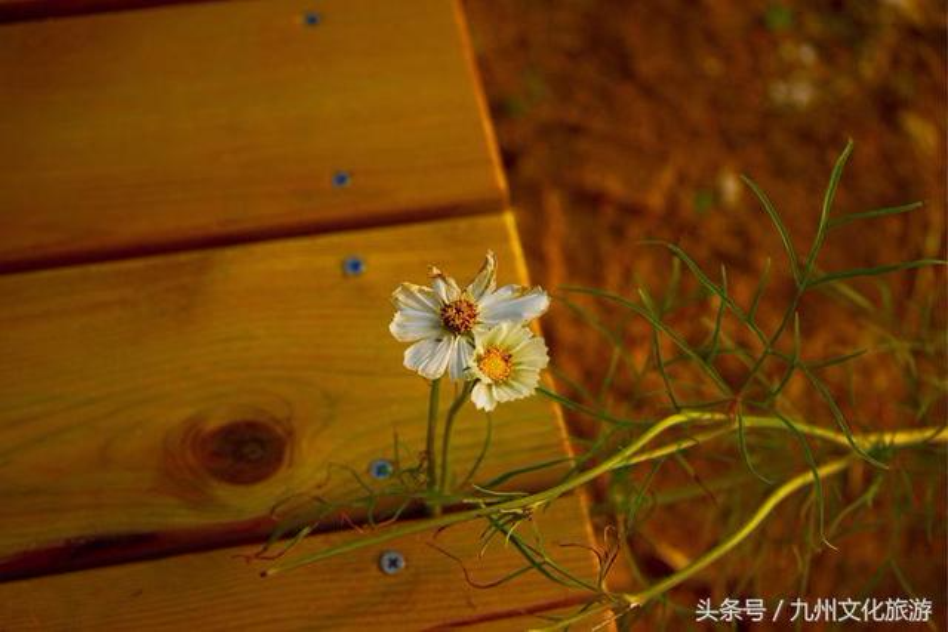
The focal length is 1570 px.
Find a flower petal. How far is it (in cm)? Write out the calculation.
Position in the image: (513, 305)
Edge pixels: (480, 310), (548, 299)
Apparent span = √((548 - 480)² + (310 - 299)²) = 69 px
Real span ≈ 2.2 cm
Distance = focal length × real span / apparent span = 1570 × 2.2 / 69 = 50.1 cm
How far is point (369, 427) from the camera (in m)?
0.625
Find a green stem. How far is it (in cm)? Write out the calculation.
Position in the image: (489, 509)
Edge pixels: (264, 575), (691, 418)
Apparent span = √((691 - 264)² + (575 - 418)²) = 455 px
Real span ≈ 14.7 cm
Distance = focal length × real span / apparent span = 1570 × 14.7 / 455 = 50.7 cm
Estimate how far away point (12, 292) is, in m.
0.643
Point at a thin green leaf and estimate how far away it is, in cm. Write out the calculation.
Position in the image: (825, 212)
Edge pixels: (803, 284), (850, 139)
Apparent span = √((850 - 803)² + (284 - 139)²) = 152 px
Real span ≈ 5.3 cm
Distance = focal length × real span / apparent span = 1570 × 5.3 / 152 = 54.7 cm
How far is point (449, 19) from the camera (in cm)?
74.7
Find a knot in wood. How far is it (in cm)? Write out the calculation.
Position in the image: (242, 452)
Edge pixels: (196, 455), (286, 447)
Apparent span = √((286 - 196)² + (455 - 447)²) = 90 px
Real span ≈ 3.6 cm
Distance = focal length × real span / apparent span = 1570 × 3.6 / 90 = 62.8 cm
